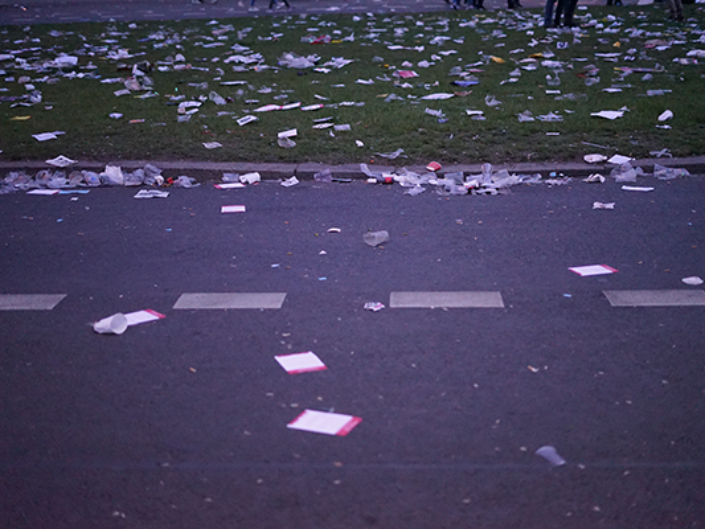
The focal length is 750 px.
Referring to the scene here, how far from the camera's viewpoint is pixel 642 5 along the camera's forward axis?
723 inches

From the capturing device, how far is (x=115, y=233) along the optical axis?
17.8 feet

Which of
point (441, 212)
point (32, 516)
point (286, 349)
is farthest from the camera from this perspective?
point (441, 212)

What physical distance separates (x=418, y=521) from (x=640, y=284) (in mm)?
2405

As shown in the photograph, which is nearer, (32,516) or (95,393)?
(32,516)

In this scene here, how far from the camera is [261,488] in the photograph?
2665 mm

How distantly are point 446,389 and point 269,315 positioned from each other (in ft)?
3.87

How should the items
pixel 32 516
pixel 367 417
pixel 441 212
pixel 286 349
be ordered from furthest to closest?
pixel 441 212 > pixel 286 349 > pixel 367 417 > pixel 32 516

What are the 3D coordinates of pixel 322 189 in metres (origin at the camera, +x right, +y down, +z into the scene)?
(-0.26, -0.63, 6.36)

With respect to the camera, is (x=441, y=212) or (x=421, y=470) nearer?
(x=421, y=470)

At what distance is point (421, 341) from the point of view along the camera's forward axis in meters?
3.67

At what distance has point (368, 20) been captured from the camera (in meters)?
16.6

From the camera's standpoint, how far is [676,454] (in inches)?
110

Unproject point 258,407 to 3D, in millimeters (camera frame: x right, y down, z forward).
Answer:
(-396, 605, 3169)

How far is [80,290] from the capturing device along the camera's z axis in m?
4.43

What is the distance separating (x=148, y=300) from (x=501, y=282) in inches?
79.6

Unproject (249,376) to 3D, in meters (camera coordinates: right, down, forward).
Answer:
(-0.47, 0.51, 3.42)

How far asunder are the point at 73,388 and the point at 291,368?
3.19 feet

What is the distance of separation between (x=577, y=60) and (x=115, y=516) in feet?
34.1

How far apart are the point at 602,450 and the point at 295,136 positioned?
530cm

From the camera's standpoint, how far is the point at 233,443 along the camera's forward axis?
293 cm

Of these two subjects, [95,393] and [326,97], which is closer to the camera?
[95,393]

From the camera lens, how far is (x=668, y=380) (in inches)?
129
